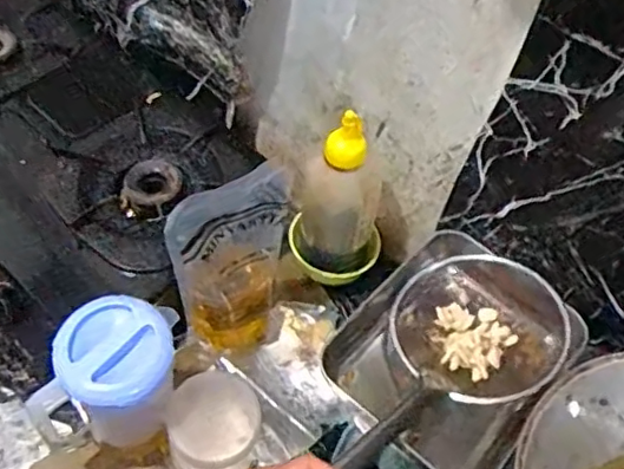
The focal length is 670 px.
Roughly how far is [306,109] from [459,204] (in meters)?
0.22

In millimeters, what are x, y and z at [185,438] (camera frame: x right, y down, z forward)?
(-115, 184, 620)

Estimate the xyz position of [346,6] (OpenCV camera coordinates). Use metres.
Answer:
(0.035, -0.233, 0.677)

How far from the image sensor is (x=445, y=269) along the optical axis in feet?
2.57

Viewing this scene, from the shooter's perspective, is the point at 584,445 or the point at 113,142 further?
the point at 113,142

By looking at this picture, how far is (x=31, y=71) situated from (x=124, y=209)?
0.876ft

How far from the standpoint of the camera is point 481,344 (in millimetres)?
713

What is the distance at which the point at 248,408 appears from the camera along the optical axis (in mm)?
641

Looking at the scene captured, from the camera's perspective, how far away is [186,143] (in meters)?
0.78

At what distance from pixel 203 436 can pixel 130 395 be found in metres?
0.09

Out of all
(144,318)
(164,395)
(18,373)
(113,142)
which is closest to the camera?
(144,318)

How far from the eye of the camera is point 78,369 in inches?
22.02

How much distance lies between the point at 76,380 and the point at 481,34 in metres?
0.46

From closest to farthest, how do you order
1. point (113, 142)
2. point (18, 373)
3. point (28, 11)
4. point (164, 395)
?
1. point (164, 395)
2. point (18, 373)
3. point (113, 142)
4. point (28, 11)

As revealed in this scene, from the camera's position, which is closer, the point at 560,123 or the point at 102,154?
the point at 560,123

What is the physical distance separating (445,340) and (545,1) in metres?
0.36

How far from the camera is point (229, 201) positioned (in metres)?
0.62

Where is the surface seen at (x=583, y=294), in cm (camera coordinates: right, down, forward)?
(27.5, 6.0, 71.0)

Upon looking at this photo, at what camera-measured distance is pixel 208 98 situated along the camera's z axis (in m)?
0.86

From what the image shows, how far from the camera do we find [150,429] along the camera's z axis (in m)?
0.66

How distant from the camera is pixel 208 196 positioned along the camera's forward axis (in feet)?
1.97

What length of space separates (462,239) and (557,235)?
0.11m
